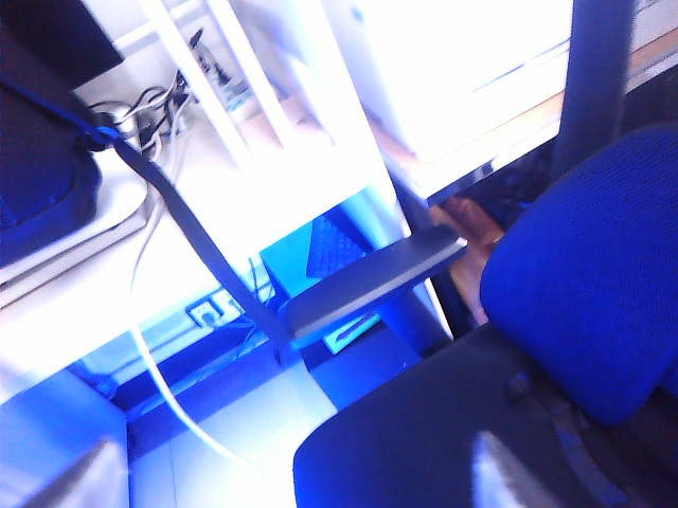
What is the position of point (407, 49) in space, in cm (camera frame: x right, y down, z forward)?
(7.0, -22.7, 54.1)

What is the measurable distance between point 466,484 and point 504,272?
253 millimetres

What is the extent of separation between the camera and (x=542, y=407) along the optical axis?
0.603 meters

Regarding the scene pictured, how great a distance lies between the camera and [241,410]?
4.509 ft

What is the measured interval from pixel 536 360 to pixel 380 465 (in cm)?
23.8

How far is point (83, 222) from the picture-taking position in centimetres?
62.6

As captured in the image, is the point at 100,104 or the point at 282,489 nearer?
the point at 100,104

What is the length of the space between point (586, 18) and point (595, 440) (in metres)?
0.454

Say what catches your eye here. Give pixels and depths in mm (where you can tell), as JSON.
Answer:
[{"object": "backpack", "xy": [42, 181]}, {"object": "strap", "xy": [190, 238]}, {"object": "armrest", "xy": [371, 277], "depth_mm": 607}, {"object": "chair", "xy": [424, 445], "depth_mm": 617}, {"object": "desk", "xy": [306, 159], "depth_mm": 672}]

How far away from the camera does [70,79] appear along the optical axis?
86.1cm

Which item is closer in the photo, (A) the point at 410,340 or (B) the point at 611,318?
(B) the point at 611,318

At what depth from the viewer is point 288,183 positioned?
0.661m

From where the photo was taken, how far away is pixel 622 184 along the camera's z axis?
1.290 ft

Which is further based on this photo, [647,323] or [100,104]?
[100,104]

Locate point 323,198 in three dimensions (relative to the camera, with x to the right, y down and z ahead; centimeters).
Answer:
(-2.7, -6.9, 61.2)

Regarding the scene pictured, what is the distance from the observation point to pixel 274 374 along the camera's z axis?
1421mm

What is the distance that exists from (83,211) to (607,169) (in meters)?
0.594

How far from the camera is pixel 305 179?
0.652 metres
